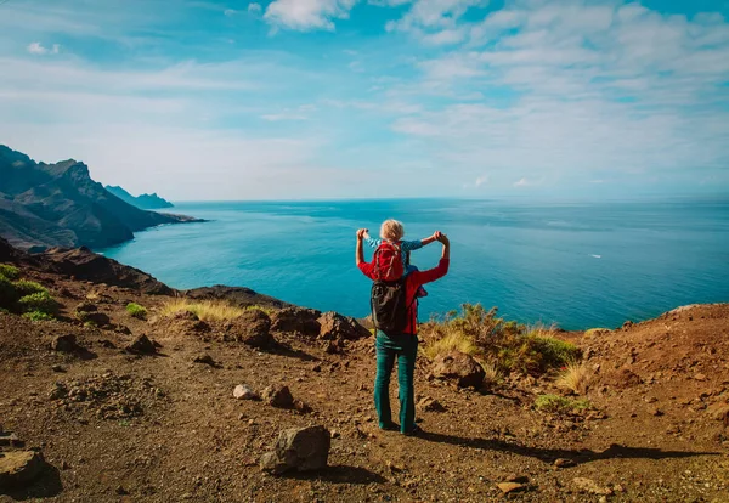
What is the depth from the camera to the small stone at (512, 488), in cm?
345.7
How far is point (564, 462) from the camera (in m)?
3.889
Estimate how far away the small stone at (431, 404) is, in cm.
525.4
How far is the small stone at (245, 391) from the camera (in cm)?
512.5
